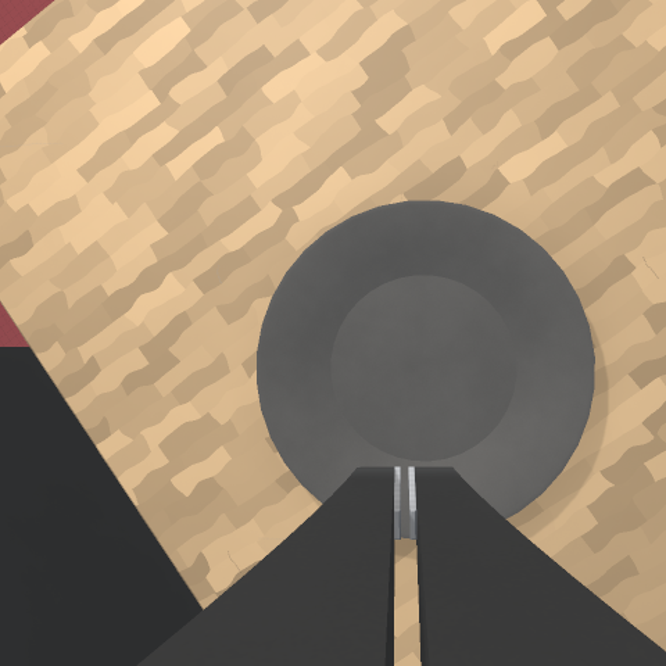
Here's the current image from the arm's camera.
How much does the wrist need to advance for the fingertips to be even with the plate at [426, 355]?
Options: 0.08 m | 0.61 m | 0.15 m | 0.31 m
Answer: 0.31 m
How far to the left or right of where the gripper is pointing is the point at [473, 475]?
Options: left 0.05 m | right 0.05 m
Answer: right 0.05 m
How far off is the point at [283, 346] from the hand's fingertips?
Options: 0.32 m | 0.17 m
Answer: 0.32 m
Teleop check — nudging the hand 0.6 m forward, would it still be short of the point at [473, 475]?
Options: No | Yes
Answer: No
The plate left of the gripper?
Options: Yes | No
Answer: No
